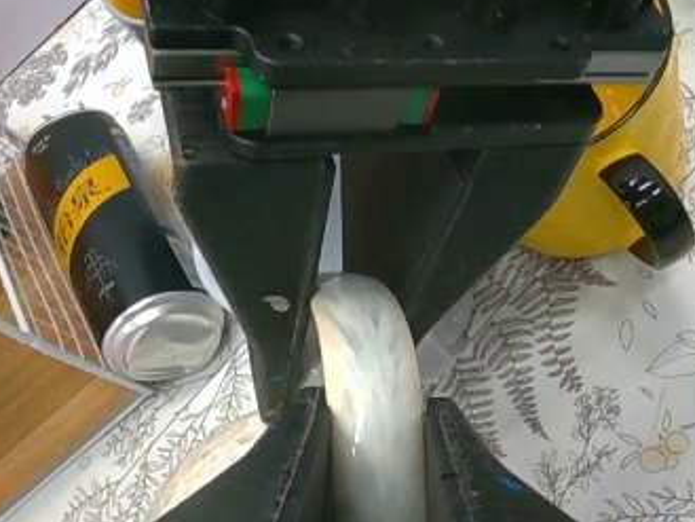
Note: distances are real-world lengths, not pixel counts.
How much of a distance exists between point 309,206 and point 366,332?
0.023 m

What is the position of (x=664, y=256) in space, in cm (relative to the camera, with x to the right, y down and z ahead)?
(10.2, -0.1, 26.1)

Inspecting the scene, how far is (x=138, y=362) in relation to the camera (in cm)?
36.9

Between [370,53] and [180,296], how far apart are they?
0.873 ft

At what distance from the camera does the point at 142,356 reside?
36.6cm

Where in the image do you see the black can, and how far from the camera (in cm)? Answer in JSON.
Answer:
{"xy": [121, 250], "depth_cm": 37.4}

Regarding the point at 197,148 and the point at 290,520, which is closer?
the point at 290,520

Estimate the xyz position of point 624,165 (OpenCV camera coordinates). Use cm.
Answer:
(8.7, -3.0, 25.9)

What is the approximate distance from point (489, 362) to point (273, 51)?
0.811 ft

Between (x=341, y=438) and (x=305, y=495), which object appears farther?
(x=341, y=438)

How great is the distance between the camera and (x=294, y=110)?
0.372ft

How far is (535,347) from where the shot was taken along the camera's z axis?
32.8 cm

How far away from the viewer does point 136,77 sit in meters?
0.510

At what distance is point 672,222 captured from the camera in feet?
0.827

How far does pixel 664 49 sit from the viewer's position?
0.129 m

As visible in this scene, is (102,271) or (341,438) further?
(102,271)

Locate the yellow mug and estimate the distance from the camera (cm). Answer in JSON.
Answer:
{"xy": [628, 178], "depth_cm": 25.7}

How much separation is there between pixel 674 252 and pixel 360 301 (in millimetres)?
158

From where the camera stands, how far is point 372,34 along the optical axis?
11.2 cm
